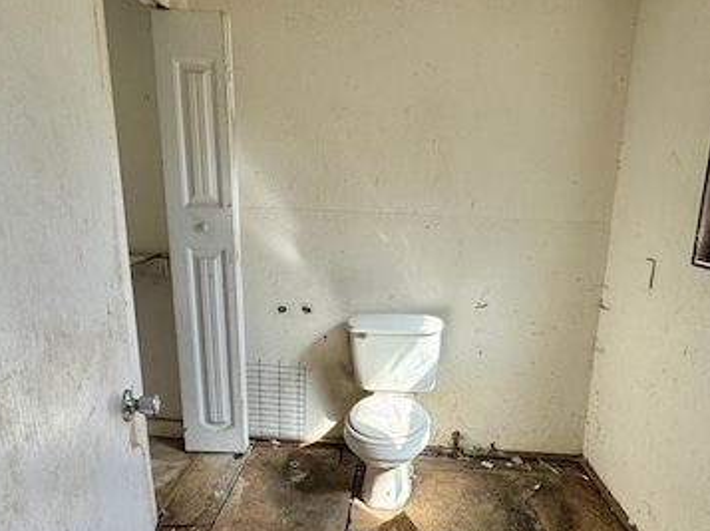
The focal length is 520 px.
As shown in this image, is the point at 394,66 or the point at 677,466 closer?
the point at 677,466

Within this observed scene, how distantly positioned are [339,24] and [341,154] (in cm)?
52

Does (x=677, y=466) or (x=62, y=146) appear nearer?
(x=62, y=146)

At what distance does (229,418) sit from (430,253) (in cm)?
124

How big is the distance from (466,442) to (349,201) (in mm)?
1320

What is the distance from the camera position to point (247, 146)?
2423 millimetres

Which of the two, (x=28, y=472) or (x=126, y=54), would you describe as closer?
(x=28, y=472)

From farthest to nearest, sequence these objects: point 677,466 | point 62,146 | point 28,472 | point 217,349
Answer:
point 217,349 → point 677,466 → point 62,146 → point 28,472

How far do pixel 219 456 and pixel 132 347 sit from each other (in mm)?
1524

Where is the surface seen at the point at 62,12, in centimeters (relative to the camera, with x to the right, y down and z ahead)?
(-45, -38, 90)

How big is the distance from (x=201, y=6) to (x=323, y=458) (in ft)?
6.83

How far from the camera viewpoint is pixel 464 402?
249 cm

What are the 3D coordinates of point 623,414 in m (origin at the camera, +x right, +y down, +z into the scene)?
(1.14, 0.64, 2.06)

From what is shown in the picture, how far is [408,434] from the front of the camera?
78.0 inches

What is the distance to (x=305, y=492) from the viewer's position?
220 centimetres

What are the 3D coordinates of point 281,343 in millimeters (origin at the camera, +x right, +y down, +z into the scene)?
(-347, 396, 2529)

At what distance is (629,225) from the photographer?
2158 millimetres

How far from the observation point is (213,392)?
2438 mm

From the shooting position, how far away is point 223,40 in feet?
7.26

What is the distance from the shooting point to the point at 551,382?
2.43m

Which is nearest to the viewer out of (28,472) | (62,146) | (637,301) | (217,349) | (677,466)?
(28,472)

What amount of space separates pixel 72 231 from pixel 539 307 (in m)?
2.03

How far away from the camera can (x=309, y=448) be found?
255 cm
